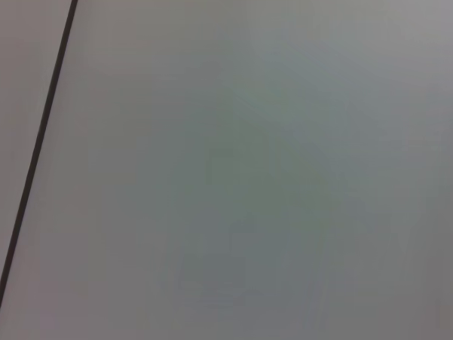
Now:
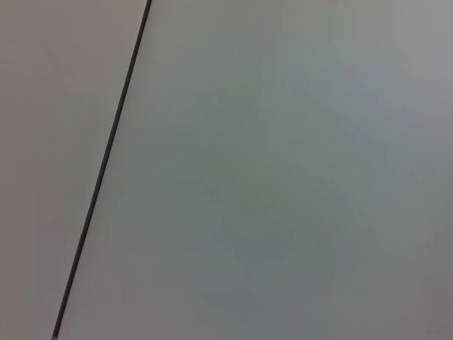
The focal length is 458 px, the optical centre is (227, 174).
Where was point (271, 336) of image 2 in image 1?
[253, 310]
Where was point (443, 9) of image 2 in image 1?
out of view
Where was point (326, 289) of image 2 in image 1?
[314, 255]
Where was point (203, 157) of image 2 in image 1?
[170, 105]
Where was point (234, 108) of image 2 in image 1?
[204, 47]
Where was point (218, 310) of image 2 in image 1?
[191, 283]
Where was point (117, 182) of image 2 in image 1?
[64, 136]
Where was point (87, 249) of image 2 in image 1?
[30, 216]
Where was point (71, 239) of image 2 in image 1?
[8, 205]
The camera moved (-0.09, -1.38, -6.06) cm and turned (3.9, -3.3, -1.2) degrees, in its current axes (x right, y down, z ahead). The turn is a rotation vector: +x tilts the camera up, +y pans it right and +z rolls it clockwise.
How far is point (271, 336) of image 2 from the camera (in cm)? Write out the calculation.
In image 1: (253, 310)
Lens distortion: small
Without the rotation = (253, 310) rotated by (-3.9, 3.3, 1.2) degrees = (277, 346)
Disparity in y = 346 - 336 = 10 px
Pixels from centre = 346 - 174 = 172 px
Depth = (focal length * move down - pixels from centre * move ahead) / disparity = (458 * (-1.38) - 172 * (-6.06)) / 10 = (-632.04 - (-1042.32)) / 10 = 410.28 / 10 = 41.0 cm
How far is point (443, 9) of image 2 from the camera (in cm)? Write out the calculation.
In image 1: out of view, so can't triangulate
Depth by eye ≈ 50.9 cm
